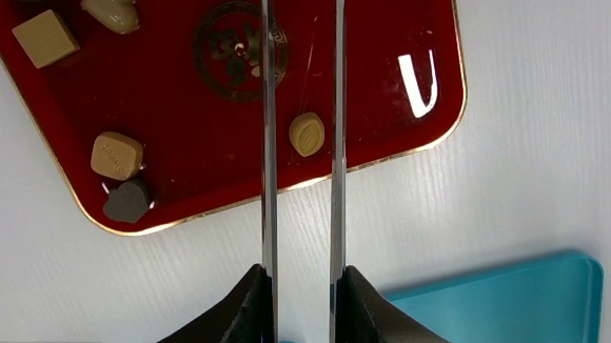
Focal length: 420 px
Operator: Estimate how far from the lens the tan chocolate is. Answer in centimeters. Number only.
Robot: 25
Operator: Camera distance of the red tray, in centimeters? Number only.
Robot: 24
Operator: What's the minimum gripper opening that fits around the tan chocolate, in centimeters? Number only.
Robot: 2
